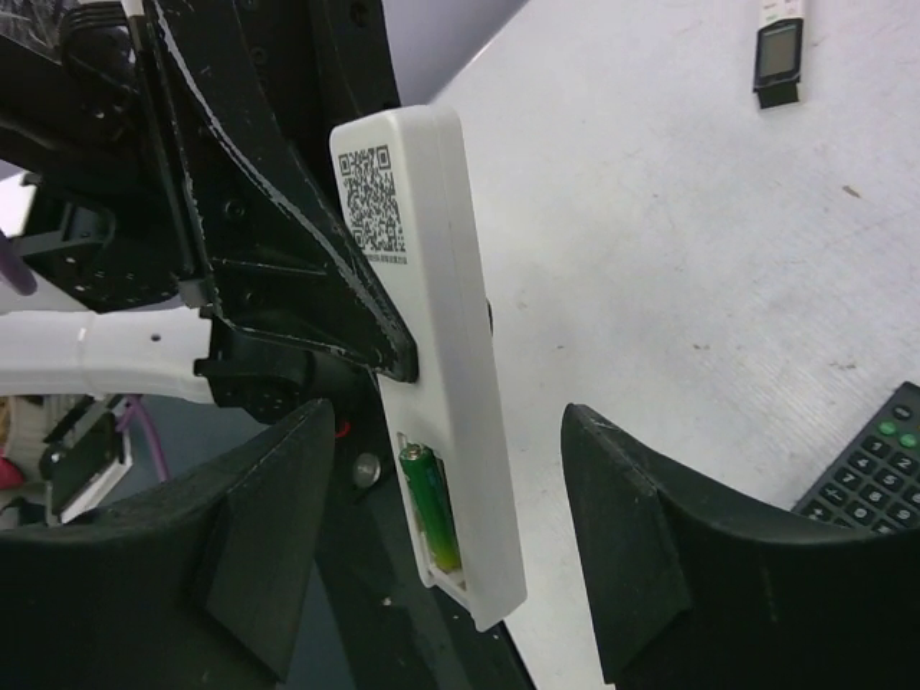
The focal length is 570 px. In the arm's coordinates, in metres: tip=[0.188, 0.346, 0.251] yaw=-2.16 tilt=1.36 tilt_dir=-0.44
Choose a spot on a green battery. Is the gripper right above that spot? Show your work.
Green battery: at (417, 459)
Spot straight below the gripper: (445, 414)
Offset right in the image ≈ -0.016 m
Offset up in the image ≈ -0.008 m
Image right, in the arm's axes = (cos(yaw), sin(yaw)) = (cos(-2.16), sin(-2.16)) = (-0.556, -0.831)
Image up, in the arm's axes = (-sin(yaw), cos(yaw)) = (0.831, -0.556)
Move = offset right × image right + offset up × image up = -0.016 × (-0.556, -0.831) + (-0.008) × (0.831, -0.556) = (0.002, 0.018) m
Goal = tip + move = (0.188, 0.346) + (0.002, 0.018) = (0.190, 0.364) m
Distance to move = √(0.002² + 0.018²) = 0.018 m
Lined up (within 0.02 m)? 0.018 < 0.02, so yes
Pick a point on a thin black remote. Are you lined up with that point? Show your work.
Thin black remote: at (870, 488)
Spot straight below the gripper: (445, 414)
Offset right in the image ≈ 0.093 m
Offset up in the image ≈ 0.007 m (measured parallel to the ground, though from here the point appears below the landing spot)
Image right, in the arm's axes = (cos(yaw), sin(yaw)) = (cos(-2.16), sin(-2.16)) = (-0.556, -0.831)
Image up, in the arm's axes = (-sin(yaw), cos(yaw)) = (0.831, -0.556)
Move = offset right × image right + offset up × image up = 0.093 × (-0.556, -0.831) + 0.007 × (0.831, -0.556) = (-0.046, -0.081) m
Goal = tip + move = (0.188, 0.346) + (-0.046, -0.081) = (0.142, 0.265) m
Distance to move = √((-0.046)² + (-0.081)²) = 0.093 m
Lined up (within 0.02 m)? 0.093 ≥ 0.02, so no
